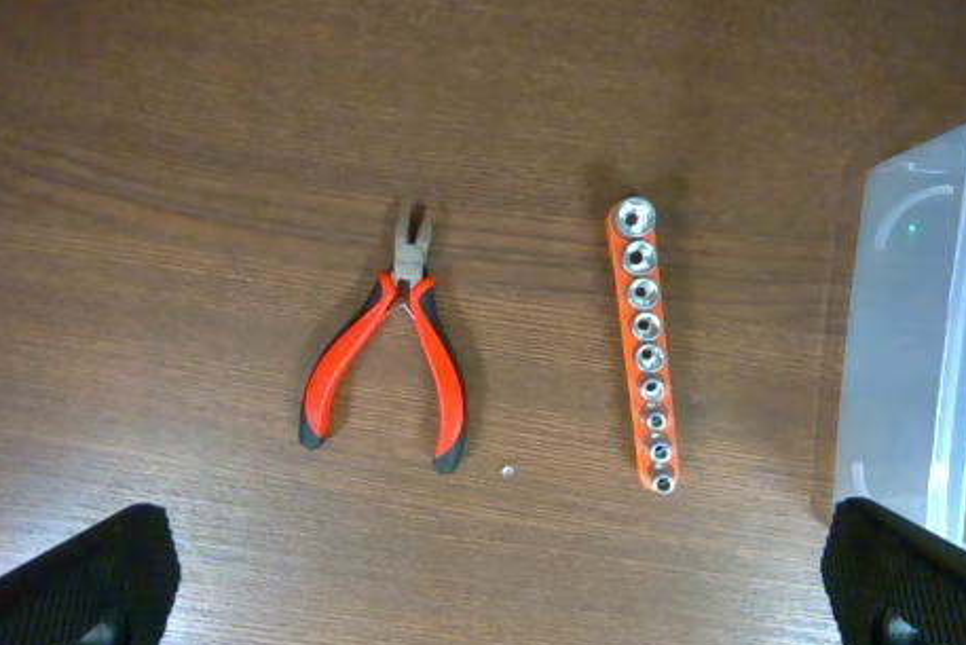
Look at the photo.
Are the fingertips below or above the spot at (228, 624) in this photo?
The fingertips appear above the spot at (228, 624) in the photo.

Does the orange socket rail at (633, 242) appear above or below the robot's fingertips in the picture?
In the picture, the orange socket rail at (633, 242) is above the robot's fingertips.

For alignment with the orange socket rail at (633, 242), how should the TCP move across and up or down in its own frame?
Go 5.1cm right and 2.9cm down.

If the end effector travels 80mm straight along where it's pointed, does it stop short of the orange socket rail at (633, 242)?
Yes.

